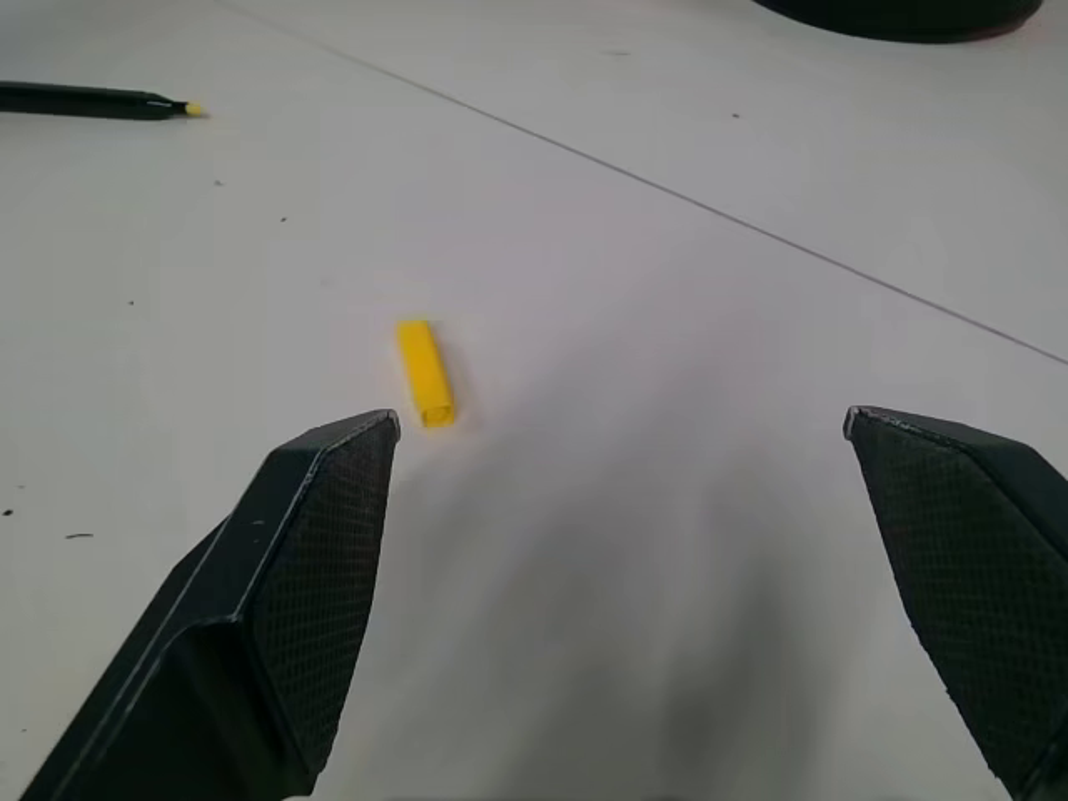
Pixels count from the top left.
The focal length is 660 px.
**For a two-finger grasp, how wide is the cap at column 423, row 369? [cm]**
1.1 centimetres

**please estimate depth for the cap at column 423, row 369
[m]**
0.169 metres

